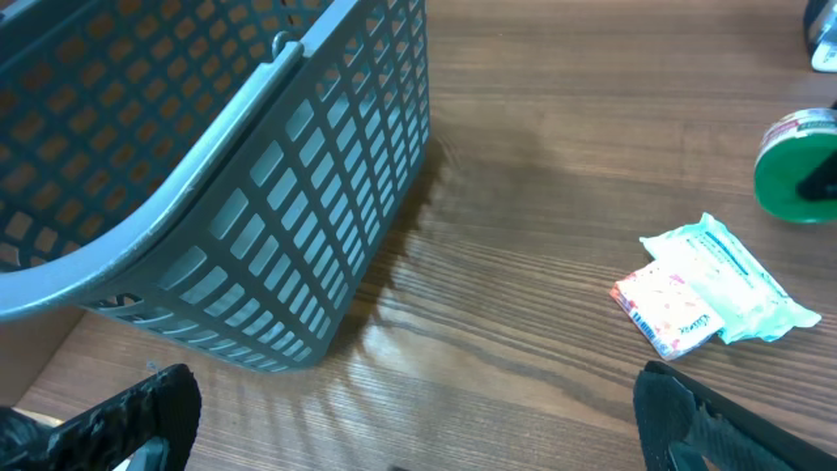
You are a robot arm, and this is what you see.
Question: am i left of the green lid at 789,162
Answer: yes

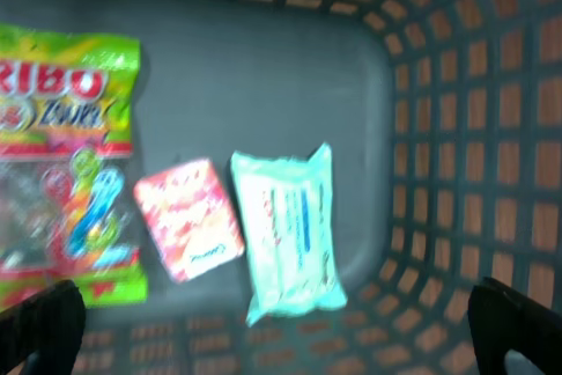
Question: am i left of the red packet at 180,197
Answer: no

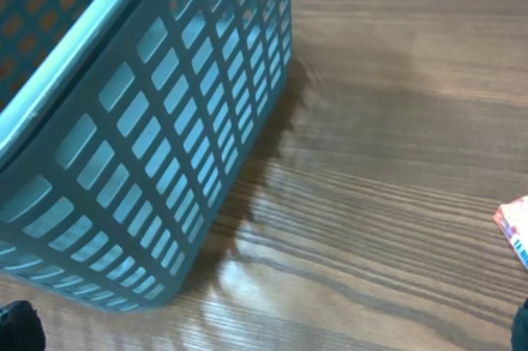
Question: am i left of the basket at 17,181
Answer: no

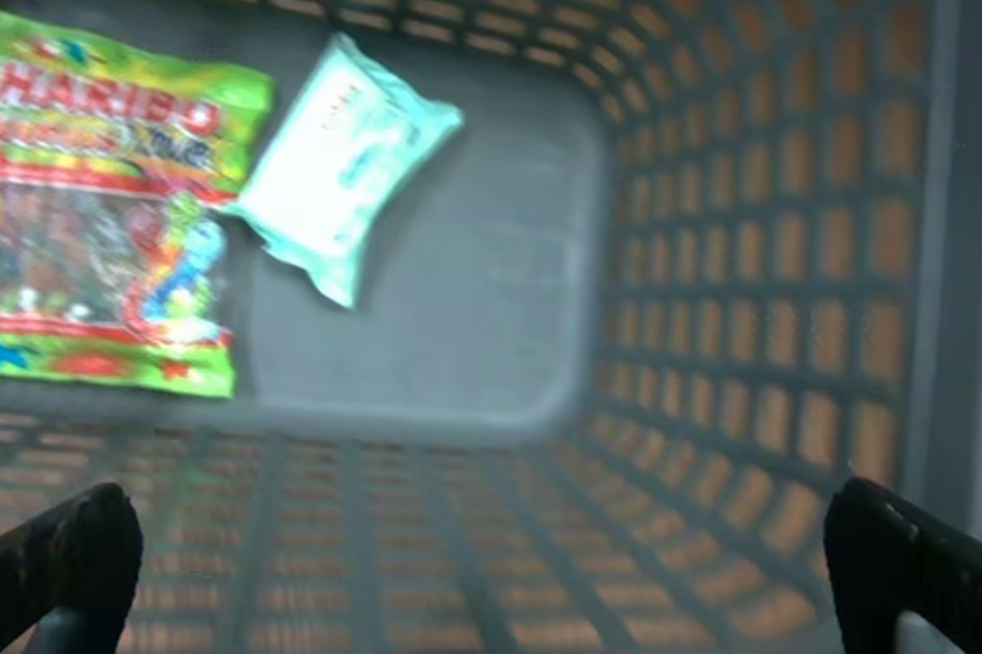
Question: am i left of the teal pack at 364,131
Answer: no

